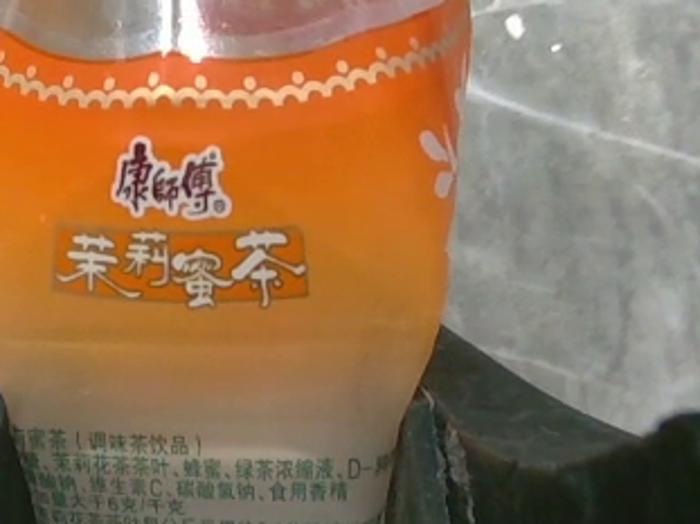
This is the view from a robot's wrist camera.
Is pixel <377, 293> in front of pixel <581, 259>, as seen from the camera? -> yep
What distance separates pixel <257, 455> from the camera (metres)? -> approximately 0.085m
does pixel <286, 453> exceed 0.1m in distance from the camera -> nope
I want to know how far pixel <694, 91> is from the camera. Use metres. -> approximately 0.285m
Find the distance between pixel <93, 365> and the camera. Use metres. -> approximately 0.081m
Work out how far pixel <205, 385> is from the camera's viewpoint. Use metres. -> approximately 0.082m
